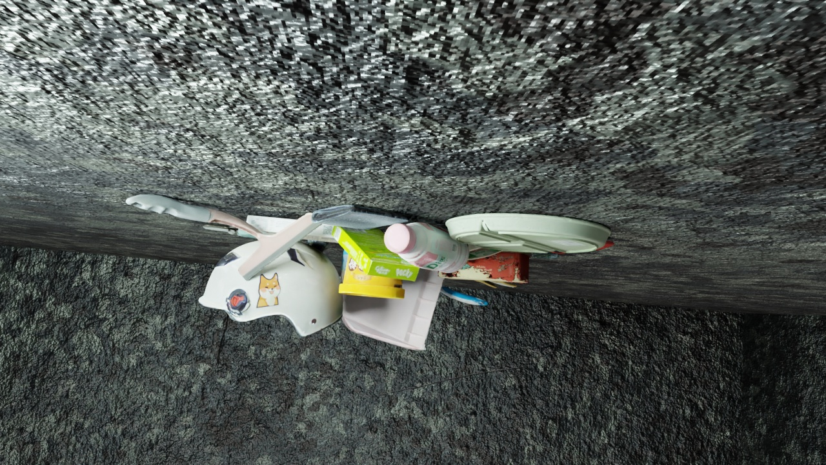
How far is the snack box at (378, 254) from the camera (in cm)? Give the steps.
Opposite edges: (333, 226), (415, 279)
True size ≈ 15.2 cm
Size in pixels = √((415 - 333)² + (279 - 226)²) = 98 px
Focal length ≈ 590 px
Depth = focal length × true size / size in pixels = 590 × 15.2 / 98 = 91.5 cm
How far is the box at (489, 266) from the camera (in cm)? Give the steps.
Opposite edges: (438, 273), (528, 273)
True size ≈ 17.5 cm
Size in pixels = 528 - 438 = 90 px
Depth = focal length × true size / size in pixels = 590 × 17.5 / 90 = 114.7 cm
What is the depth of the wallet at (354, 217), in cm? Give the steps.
Opposite edges: (320, 209), (405, 222)
True size ≈ 12.3 cm
Size in pixels = √((405 - 320)² + (222 - 209)²) = 86 px
Depth = focal length × true size / size in pixels = 590 × 12.3 / 86 = 84.4 cm
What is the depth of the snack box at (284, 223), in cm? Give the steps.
Opposite edges: (237, 233), (336, 240)
True size ≈ 17.0 cm
Size in pixels = √((336 - 237)² + (240 - 233)²) = 99 px
Depth = focal length × true size / size in pixels = 590 × 17.0 / 99 = 101.3 cm
